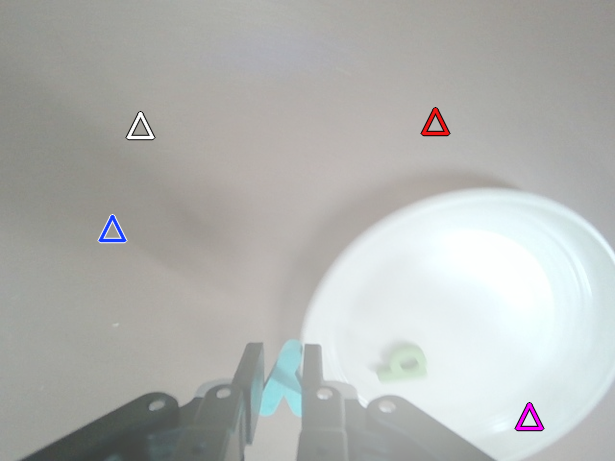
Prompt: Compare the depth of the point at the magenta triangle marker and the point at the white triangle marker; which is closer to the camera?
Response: The point at the white triangle marker.

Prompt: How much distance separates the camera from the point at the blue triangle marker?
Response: ~21.5 centimetres.

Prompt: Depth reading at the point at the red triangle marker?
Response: ~20.4 centimetres.

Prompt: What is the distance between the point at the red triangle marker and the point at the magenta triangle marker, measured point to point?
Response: ~20.9 centimetres.

